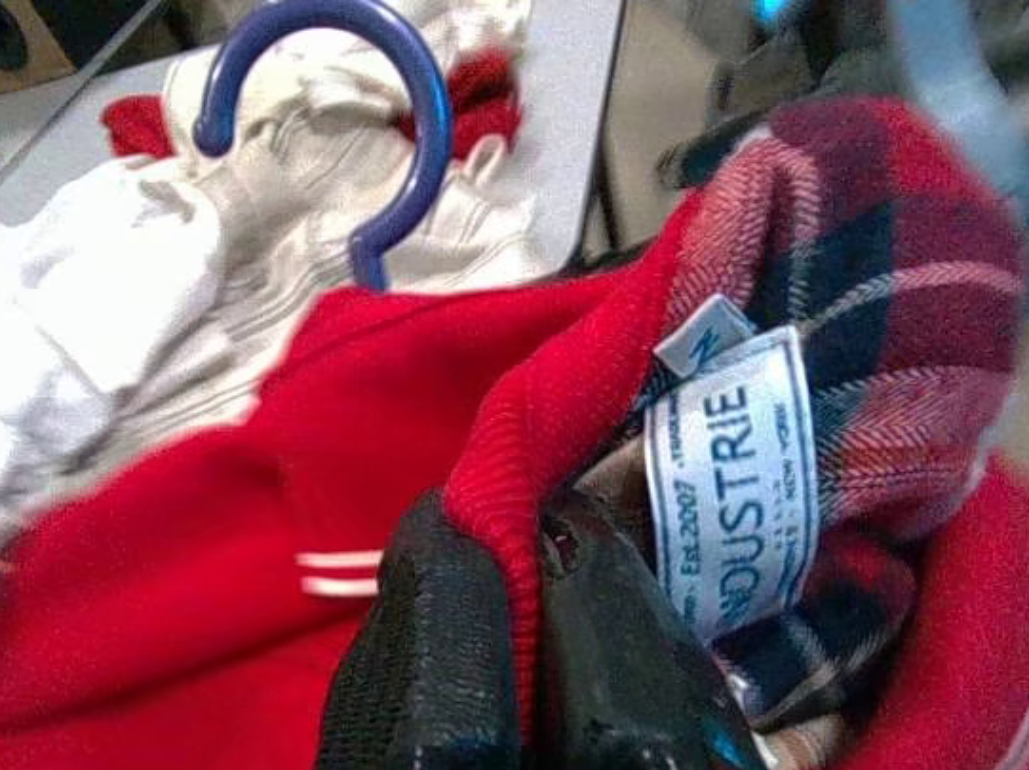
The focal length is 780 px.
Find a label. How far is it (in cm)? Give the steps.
Position in the image: (733, 485)
Edge pixels: (719, 354), (746, 625)
Span in the image = sqrt((746 - 719)^2 + (625 - 354)^2) = 272 px
Actual span: about 3.2 cm
Distance = focal length * actual span / span in the image = 780 * 3.2 / 272 = 9.2 cm
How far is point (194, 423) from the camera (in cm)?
43.2
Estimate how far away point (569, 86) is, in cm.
57.4
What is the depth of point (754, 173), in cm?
8.8
